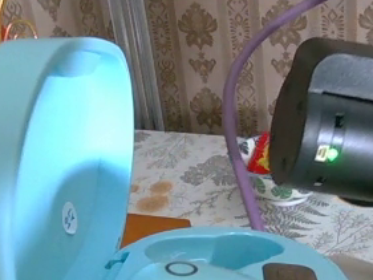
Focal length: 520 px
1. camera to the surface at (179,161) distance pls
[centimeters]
73.5 cm
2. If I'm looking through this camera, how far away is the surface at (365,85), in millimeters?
213 mm
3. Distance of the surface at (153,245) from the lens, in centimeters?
9.7 cm
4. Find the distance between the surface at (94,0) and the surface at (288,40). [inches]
11.9 in
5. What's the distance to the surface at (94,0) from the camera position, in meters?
0.805 m
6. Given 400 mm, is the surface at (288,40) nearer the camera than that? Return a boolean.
False
